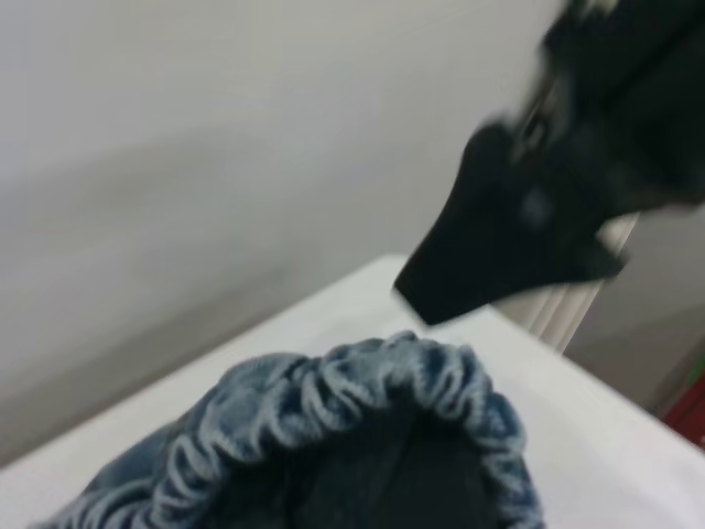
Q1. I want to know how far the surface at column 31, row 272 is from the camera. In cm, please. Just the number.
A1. 38.5

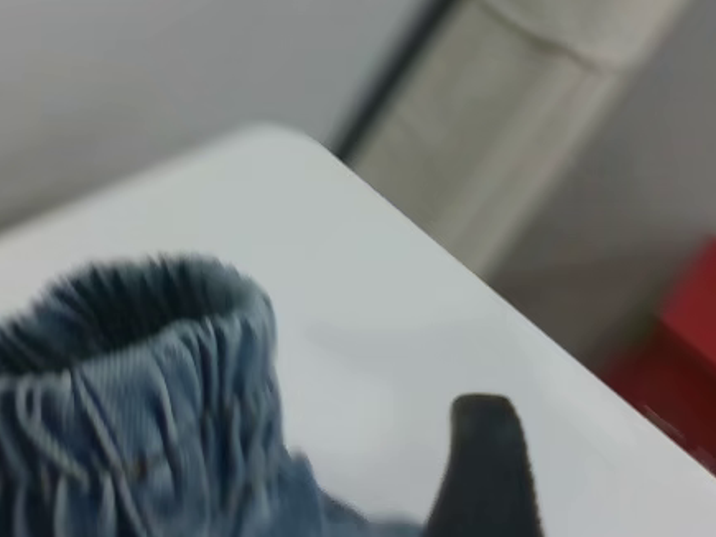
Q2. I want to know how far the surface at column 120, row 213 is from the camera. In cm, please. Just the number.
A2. 42.2

